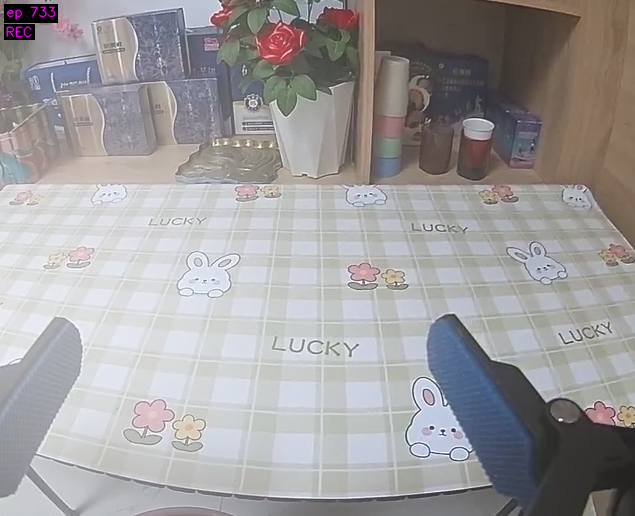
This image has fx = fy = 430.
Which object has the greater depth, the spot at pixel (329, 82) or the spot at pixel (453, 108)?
the spot at pixel (453, 108)
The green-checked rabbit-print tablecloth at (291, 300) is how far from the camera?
52.9 cm
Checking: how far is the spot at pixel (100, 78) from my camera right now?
86.3 cm
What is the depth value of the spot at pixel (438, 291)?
54.5 cm
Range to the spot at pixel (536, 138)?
85.1 cm
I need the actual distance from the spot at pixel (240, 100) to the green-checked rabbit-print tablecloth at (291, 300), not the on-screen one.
63.4 cm
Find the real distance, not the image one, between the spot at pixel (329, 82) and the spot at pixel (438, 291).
41.9 cm
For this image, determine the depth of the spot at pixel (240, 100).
97.3 cm
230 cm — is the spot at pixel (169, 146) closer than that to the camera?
yes
